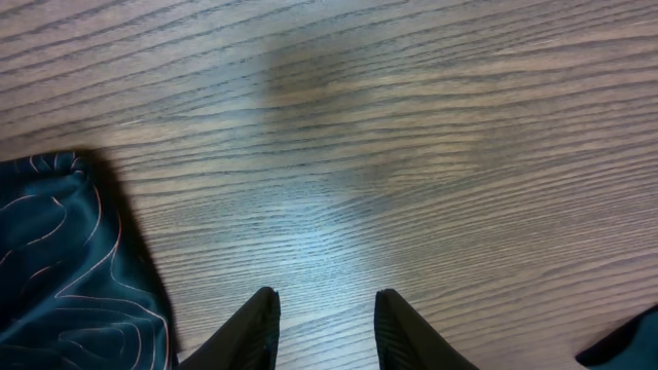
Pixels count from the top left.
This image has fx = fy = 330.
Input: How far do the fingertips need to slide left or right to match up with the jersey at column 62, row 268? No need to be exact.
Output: I'd say 16 centimetres to the left.
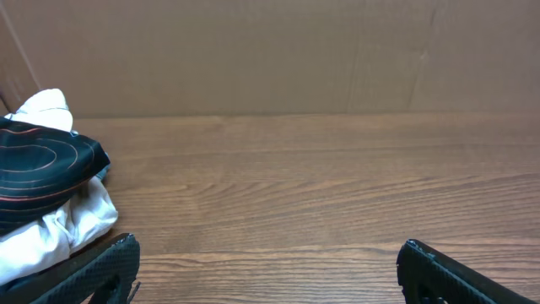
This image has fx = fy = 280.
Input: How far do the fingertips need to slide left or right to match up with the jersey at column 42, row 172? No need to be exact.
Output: I'd say 20 centimetres to the left.
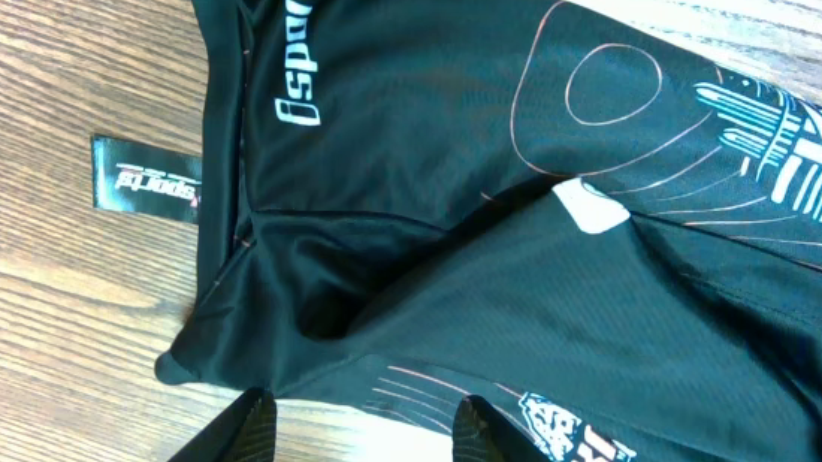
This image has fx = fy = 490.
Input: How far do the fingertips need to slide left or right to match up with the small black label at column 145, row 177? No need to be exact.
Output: I'd say 9 centimetres to the left.
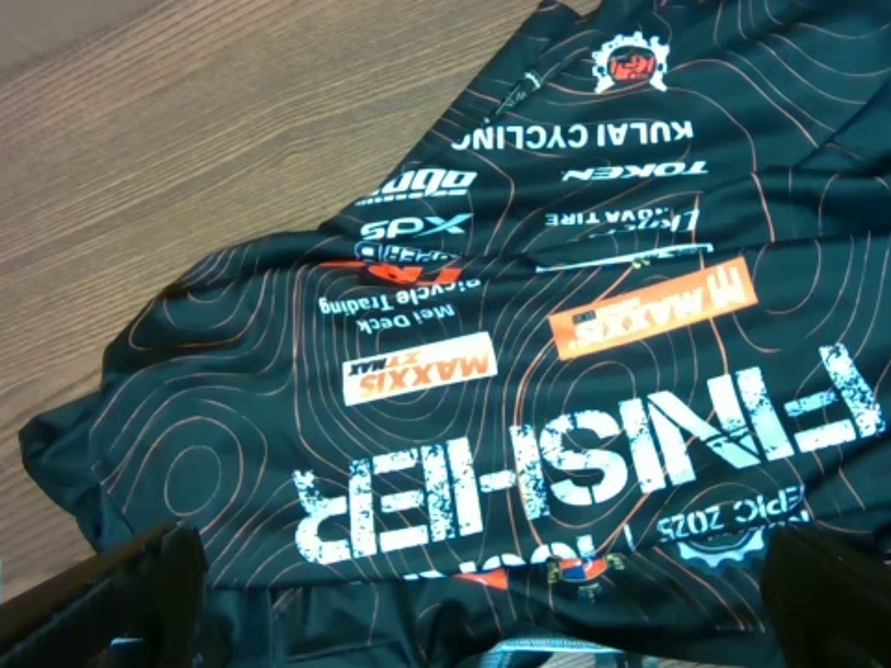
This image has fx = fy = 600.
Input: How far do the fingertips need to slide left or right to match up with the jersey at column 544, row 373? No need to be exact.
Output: I'd say 3 centimetres to the right.
